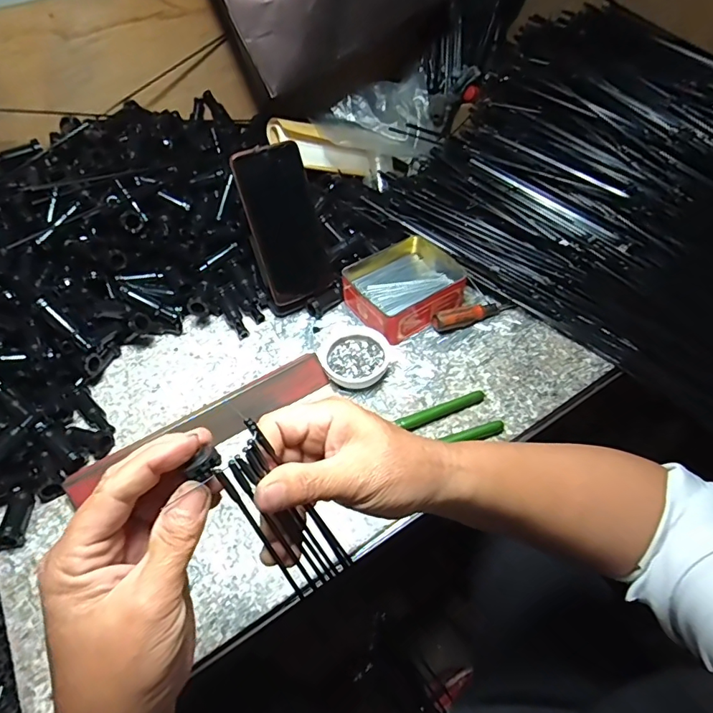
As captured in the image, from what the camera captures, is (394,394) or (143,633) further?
(394,394)

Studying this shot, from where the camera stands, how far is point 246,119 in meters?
0.725

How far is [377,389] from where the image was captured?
515 mm

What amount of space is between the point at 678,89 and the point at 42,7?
0.726 m

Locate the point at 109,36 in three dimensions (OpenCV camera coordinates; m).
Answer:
(-0.299, -0.387, 0.584)

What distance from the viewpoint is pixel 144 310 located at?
21.74 inches

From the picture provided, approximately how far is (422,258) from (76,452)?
44.5 cm

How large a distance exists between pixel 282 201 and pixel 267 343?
0.529 feet

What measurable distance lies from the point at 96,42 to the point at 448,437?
61.6 centimetres

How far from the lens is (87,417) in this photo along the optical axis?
1.630 ft

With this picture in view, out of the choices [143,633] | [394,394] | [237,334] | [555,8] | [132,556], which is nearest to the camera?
[143,633]

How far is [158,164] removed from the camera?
1.938 feet

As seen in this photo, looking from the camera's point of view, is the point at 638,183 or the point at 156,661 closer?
the point at 156,661

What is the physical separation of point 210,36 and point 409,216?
1.185ft

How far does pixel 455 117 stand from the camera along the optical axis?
2.533 feet

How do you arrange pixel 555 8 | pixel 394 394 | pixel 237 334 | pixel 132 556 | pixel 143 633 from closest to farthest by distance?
pixel 143 633, pixel 132 556, pixel 394 394, pixel 237 334, pixel 555 8

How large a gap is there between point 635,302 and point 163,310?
0.536 meters

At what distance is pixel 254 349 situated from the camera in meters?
0.558

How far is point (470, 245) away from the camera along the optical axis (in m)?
0.597

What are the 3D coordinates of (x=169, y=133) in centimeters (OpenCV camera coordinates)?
(-23.0, -27.5, 59.3)

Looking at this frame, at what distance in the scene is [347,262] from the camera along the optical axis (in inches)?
24.08

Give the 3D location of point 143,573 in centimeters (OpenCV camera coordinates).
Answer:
(-9.3, 9.5, 21.0)

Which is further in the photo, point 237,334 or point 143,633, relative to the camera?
point 237,334
